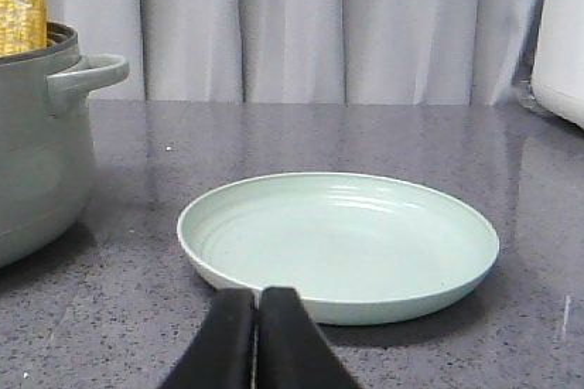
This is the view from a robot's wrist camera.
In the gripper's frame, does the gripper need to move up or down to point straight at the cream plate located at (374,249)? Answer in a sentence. In the gripper's frame, the vertical direction toward the cream plate located at (374,249) is down.
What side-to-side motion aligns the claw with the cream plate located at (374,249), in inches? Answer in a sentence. The off-center distance of the cream plate located at (374,249) from the gripper centerline is 3.1 inches right.
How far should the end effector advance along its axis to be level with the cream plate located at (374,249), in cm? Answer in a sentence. The remaining forward travel before the fingers are even with the cream plate located at (374,249) is 30.6 centimeters.
